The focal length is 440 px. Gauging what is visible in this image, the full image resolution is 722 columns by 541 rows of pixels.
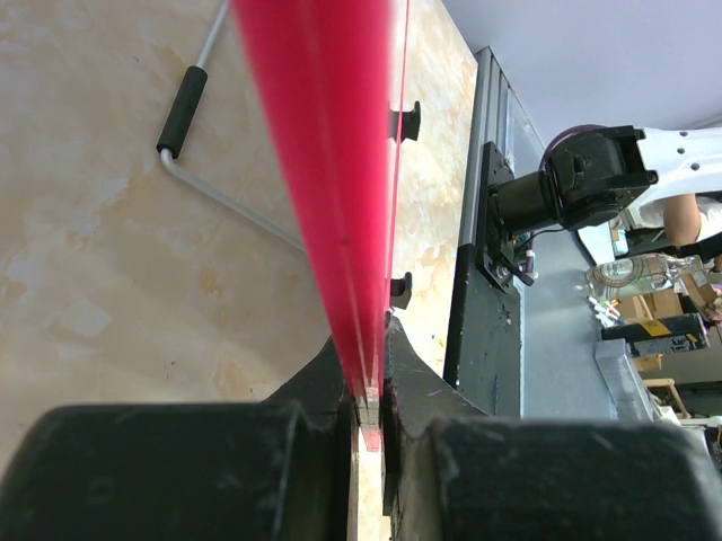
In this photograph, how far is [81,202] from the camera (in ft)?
0.568

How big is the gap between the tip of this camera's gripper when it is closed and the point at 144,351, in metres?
0.097

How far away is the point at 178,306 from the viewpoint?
0.639ft

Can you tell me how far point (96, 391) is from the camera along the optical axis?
0.161 m

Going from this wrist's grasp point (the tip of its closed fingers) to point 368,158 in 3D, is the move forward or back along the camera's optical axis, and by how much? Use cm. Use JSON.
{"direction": "back", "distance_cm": 10.0}

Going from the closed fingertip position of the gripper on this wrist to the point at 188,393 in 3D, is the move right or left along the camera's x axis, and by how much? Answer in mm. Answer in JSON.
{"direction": "left", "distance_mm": 77}

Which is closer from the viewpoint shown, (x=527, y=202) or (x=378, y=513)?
(x=378, y=513)

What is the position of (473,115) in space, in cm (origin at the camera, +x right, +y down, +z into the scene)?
(13.7, -20.1, 56.6)

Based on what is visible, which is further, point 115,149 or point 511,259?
point 511,259

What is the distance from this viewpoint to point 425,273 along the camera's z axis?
1.212 feet

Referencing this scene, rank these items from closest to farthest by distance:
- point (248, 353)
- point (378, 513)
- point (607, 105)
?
point (248, 353) → point (378, 513) → point (607, 105)

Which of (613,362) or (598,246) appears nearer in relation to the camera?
(613,362)

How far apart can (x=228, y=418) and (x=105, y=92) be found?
20.9 centimetres

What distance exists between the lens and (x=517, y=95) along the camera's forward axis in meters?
0.709

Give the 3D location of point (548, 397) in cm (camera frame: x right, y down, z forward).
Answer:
(21.4, 14.8, 51.5)

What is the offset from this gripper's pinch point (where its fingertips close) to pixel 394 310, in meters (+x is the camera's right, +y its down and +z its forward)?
(0.019, 0.009, 0.165)

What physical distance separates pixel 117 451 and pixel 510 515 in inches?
1.13

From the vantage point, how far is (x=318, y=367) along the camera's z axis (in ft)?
0.334

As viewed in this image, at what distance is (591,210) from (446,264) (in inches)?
5.97

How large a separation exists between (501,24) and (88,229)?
25.40 inches

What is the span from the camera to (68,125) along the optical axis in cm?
17.6

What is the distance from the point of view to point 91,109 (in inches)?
7.27

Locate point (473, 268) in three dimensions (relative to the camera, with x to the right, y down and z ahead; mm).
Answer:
(104, -2, 431)

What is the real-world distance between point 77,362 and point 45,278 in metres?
0.032

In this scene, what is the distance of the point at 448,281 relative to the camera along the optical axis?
0.397 meters

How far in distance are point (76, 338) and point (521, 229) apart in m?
0.429

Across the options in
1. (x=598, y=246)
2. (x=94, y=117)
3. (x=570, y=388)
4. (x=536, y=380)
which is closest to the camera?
(x=94, y=117)
